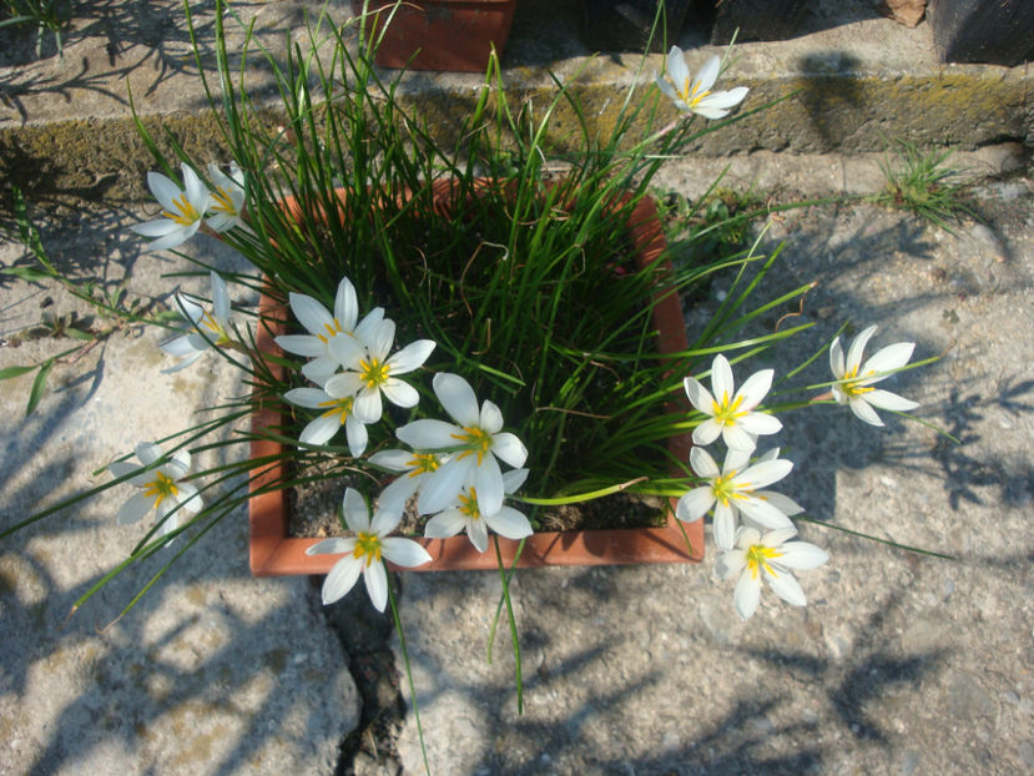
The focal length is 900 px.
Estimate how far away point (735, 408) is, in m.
0.386
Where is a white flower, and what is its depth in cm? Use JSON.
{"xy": [467, 447], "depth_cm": 35.6}
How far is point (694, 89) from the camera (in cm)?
44.1
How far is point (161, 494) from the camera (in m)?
0.413
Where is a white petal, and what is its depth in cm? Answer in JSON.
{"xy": [429, 434], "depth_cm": 35.0}
